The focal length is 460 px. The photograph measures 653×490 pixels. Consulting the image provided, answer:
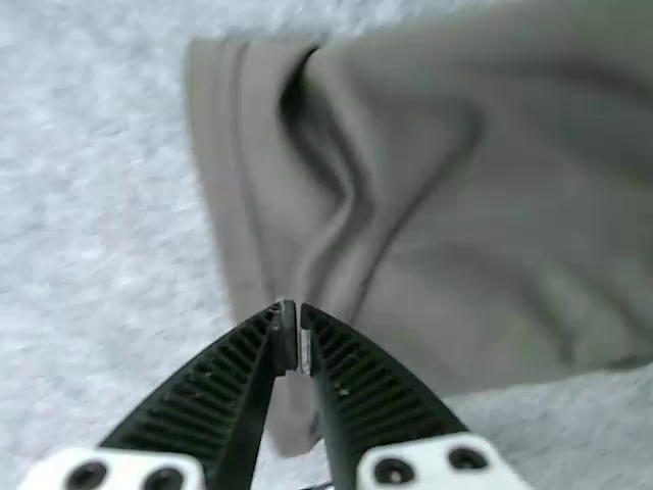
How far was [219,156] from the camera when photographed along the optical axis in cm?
17.6

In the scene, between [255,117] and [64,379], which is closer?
[255,117]

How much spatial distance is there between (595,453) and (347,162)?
19.0 cm

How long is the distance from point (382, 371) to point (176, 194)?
4.62 inches

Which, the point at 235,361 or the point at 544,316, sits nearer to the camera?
the point at 235,361

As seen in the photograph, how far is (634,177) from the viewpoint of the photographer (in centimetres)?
17.6

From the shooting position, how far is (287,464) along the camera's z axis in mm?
231

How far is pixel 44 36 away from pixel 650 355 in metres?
0.28

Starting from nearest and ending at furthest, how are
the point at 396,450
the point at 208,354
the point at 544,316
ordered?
the point at 396,450
the point at 208,354
the point at 544,316

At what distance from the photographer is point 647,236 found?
18.5 centimetres

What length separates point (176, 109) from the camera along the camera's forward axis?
0.17 meters

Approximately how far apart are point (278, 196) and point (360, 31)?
0.216 ft

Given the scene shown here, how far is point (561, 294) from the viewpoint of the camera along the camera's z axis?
19.5cm

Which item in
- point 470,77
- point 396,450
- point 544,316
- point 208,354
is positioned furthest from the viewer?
point 544,316

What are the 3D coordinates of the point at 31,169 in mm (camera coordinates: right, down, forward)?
(-110, -27, 180)

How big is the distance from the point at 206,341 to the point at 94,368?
0.182ft

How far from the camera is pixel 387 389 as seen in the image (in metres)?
0.09

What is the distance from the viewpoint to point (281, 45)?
16.2 cm

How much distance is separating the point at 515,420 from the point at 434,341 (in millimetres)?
60

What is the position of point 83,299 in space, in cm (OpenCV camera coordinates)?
(-10.0, 2.5, 20.1)

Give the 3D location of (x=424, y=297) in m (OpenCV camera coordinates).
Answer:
(0.046, 0.024, 0.196)

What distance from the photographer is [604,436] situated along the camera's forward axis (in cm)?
22.3
